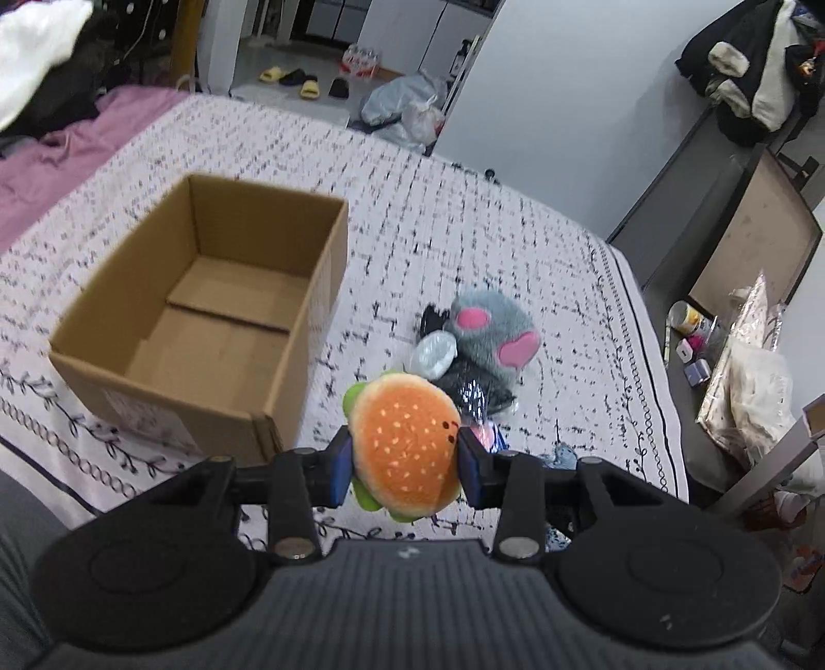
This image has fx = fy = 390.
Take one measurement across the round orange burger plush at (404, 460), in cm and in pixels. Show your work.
Real size ≈ 5.5 cm
Opposite edges: (404, 373), (404, 517)
Size in pixels = 517 - 373 = 144 px
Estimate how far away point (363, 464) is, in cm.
13.0
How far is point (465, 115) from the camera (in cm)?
131.9
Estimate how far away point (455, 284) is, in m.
0.440
